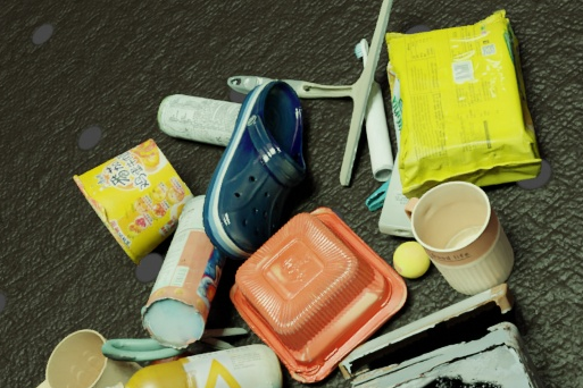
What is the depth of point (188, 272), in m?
1.166
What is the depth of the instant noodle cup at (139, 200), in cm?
131.6
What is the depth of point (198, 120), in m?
1.344
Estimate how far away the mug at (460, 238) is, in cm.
109.9
